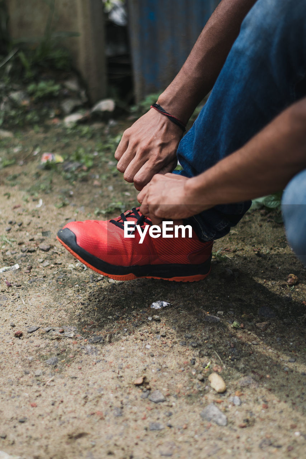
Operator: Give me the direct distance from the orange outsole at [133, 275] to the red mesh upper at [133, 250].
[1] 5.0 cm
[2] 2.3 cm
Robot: 1
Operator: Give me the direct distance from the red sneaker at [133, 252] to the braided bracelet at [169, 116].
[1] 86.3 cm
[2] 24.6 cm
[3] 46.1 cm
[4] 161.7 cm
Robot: 2
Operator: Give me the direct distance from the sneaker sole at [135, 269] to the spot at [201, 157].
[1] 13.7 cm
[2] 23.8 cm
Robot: 2
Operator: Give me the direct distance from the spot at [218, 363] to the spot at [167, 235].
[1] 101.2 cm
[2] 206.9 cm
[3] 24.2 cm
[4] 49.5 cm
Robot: 3
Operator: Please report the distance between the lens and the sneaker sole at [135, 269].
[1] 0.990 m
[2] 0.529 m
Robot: 1
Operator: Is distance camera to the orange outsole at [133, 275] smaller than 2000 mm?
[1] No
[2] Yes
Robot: 2
